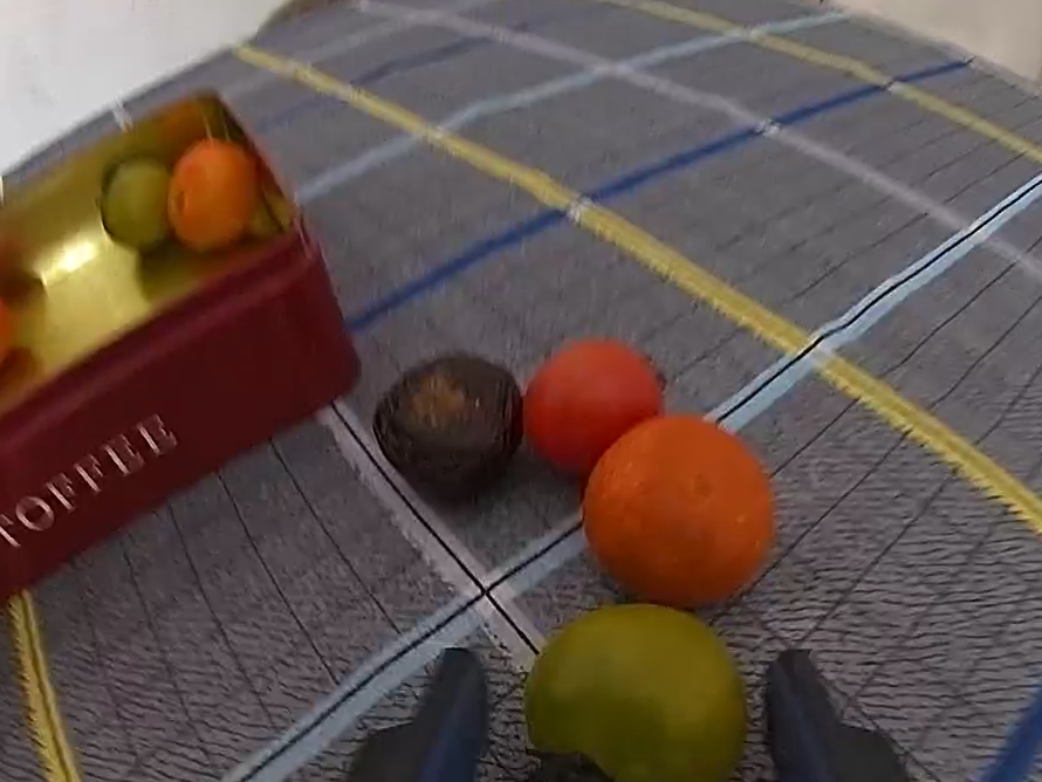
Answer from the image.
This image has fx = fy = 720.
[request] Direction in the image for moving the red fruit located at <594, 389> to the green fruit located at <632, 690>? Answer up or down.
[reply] down
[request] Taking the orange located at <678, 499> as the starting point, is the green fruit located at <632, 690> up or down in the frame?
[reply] down
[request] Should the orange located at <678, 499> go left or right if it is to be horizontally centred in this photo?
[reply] left
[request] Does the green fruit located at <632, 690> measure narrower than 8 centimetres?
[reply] yep
